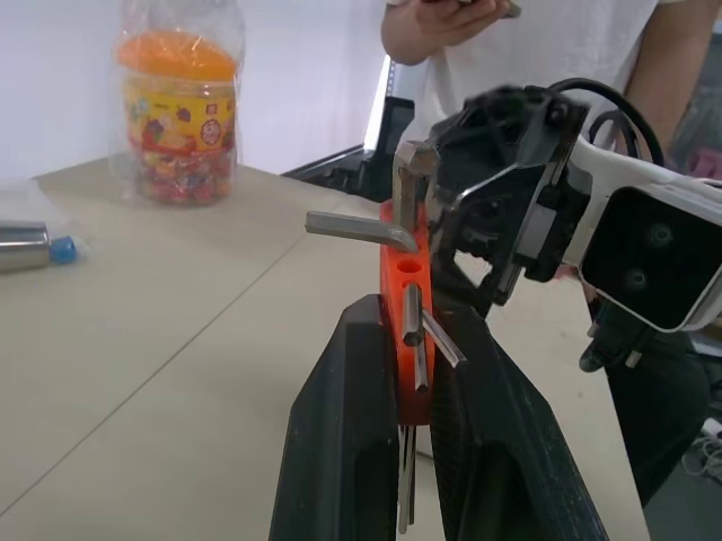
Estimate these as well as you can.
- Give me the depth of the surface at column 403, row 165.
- around 8.5 cm
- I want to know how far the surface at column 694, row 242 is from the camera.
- around 14.2 cm
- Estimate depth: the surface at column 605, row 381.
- around 44.2 cm
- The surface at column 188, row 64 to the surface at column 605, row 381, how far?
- around 59.0 cm
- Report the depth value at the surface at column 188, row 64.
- around 53.5 cm
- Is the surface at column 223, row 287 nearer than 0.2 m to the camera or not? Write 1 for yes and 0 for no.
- 0
